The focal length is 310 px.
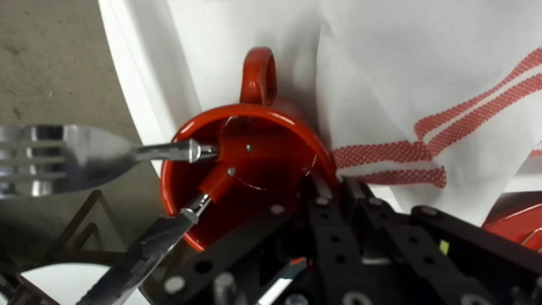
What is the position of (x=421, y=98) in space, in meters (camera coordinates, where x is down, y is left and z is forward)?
(-0.029, -0.082, 0.167)

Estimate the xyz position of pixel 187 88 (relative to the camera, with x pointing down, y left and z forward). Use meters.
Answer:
(-0.049, 0.063, 0.237)

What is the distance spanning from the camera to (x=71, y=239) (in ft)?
4.42

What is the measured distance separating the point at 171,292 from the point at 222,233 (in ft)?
0.35

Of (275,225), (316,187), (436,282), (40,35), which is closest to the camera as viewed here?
(436,282)

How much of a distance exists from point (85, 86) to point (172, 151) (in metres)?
1.22

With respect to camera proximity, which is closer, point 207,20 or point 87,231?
point 207,20

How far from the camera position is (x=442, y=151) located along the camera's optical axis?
16.0cm

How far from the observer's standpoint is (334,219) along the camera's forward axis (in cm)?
11.5

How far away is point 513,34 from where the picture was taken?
16.9cm

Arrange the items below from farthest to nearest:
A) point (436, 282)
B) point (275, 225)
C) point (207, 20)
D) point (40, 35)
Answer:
point (40, 35), point (207, 20), point (275, 225), point (436, 282)

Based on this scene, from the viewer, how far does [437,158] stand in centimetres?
16.0

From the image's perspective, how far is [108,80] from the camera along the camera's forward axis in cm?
112.5

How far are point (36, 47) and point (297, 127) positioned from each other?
1.32 meters

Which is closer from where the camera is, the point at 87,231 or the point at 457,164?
the point at 457,164

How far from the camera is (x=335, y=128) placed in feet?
0.52

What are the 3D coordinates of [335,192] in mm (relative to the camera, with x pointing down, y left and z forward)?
(20, -33, 156)

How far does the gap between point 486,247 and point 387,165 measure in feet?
0.20

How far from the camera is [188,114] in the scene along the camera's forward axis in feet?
0.80

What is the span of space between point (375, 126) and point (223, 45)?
0.389ft

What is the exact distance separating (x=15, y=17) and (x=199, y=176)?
4.180ft

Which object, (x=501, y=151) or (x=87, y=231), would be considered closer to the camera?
(x=501, y=151)

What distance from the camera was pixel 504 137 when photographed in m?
0.16
